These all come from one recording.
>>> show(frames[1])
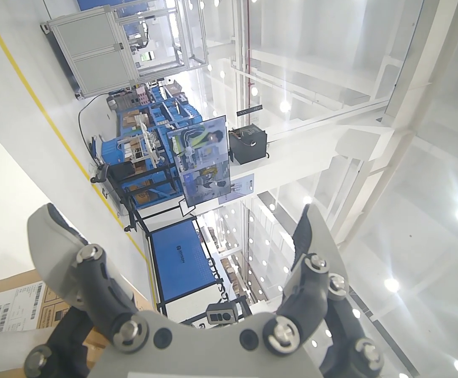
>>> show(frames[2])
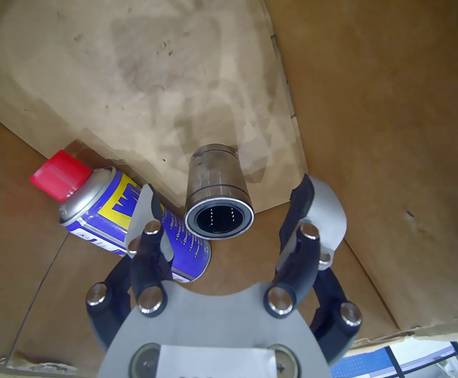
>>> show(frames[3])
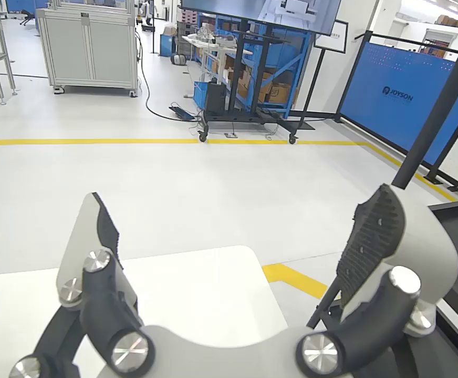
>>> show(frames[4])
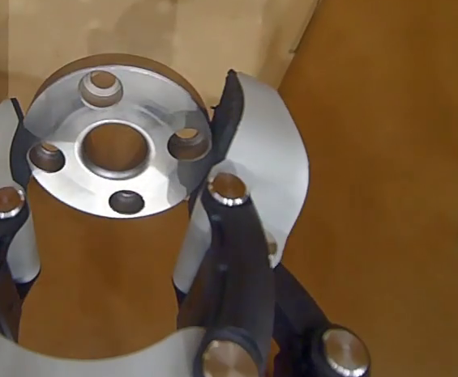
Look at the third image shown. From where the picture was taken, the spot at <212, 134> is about 2.41 metres away.
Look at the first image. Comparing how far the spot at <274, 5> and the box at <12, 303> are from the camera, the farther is the spot at <274, 5>.
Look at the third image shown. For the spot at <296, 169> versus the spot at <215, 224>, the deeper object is the spot at <296, 169>.
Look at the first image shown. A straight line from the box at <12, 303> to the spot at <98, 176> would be 2.44 metres long.
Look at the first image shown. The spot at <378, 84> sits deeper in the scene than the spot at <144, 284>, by 3.23 metres.
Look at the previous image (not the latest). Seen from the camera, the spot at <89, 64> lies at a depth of 2.70 metres.
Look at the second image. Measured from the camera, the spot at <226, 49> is 0.12 metres away.
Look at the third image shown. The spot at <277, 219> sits 1.54 metres from the camera.
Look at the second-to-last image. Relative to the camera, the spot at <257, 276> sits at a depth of 0.51 metres.
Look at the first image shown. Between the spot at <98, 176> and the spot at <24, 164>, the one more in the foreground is the spot at <24, 164>.
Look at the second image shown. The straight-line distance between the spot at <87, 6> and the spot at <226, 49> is 0.09 metres.
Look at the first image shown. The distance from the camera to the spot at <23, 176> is 0.37 metres.
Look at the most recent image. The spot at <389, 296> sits 0.16 metres from the camera.
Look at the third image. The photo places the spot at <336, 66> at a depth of 2.87 metres.
